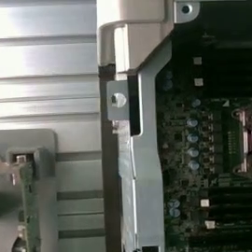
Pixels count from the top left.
* **the gpu @ [26, 213] distance from the spot at pixel [138, 118]:** 5.0 inches
* **foreground pick, the spot at pixel [101, 176] vs the gpu @ [26, 213]:** the gpu @ [26, 213]
* **the spot at pixel [22, 231] or the spot at pixel [209, 44] farther away:** the spot at pixel [209, 44]
